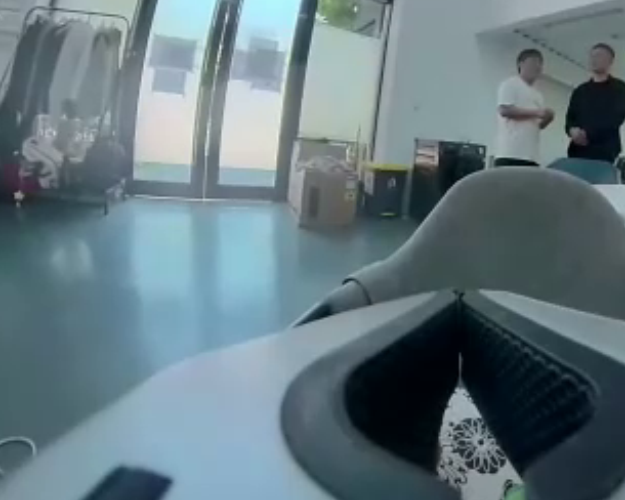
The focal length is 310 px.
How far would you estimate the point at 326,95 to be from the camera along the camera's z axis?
3.052m

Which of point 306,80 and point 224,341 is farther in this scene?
point 306,80

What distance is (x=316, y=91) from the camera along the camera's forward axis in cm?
301.5

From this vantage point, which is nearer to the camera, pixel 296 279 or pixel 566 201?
pixel 566 201

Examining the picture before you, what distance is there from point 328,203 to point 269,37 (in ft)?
5.802

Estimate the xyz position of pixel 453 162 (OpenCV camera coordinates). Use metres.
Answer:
(1.265, -0.765, 2.574)

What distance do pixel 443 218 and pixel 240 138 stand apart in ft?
9.829

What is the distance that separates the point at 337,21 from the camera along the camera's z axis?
2.758 metres

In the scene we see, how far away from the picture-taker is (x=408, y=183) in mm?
2956

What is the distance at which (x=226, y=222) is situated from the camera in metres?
2.683

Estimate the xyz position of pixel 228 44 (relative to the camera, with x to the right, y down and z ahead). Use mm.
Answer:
(-955, -1848, 2701)

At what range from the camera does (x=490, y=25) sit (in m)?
2.578

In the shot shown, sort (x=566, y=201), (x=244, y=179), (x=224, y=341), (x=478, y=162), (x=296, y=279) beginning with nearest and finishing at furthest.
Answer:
(x=566, y=201)
(x=224, y=341)
(x=296, y=279)
(x=478, y=162)
(x=244, y=179)

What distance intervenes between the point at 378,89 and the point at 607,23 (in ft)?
9.768

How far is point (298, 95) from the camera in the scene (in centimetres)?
299.4

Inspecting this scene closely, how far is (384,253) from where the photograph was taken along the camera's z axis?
2.237m

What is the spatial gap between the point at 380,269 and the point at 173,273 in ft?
5.420
